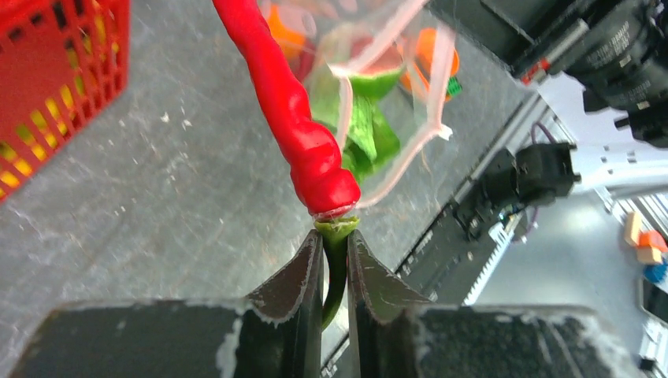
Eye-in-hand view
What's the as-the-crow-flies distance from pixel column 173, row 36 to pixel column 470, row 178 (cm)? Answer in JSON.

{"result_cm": 50.6}

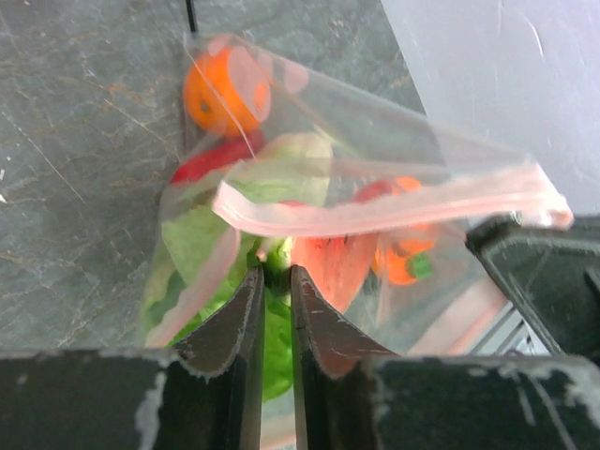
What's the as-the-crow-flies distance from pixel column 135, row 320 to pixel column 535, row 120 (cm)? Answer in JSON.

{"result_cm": 58.1}

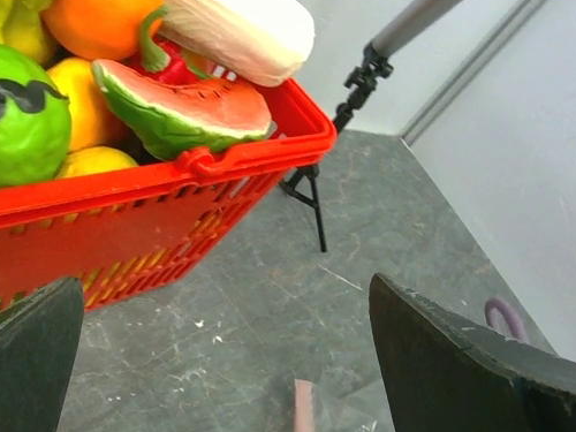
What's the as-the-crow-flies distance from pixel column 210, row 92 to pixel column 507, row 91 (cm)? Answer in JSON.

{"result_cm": 75.6}

